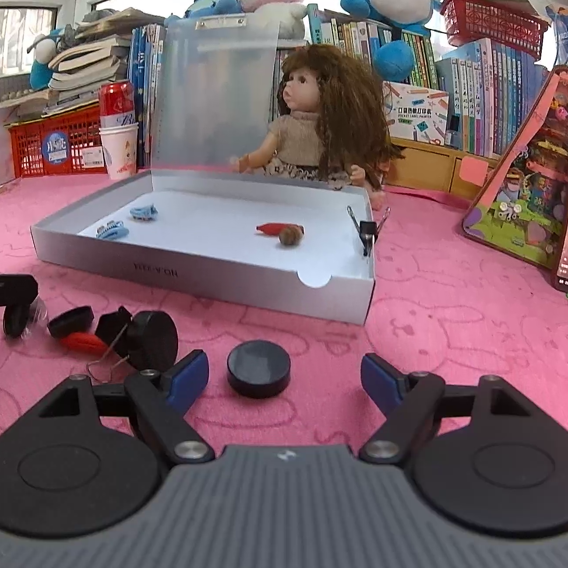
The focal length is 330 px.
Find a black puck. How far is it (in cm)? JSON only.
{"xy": [259, 365], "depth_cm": 16.4}
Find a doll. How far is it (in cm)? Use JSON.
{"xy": [329, 134], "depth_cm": 41.5}
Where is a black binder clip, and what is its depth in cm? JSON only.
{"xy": [368, 228], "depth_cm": 26.8}
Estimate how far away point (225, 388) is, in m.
0.161
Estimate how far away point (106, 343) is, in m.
0.150
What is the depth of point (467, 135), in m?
0.471
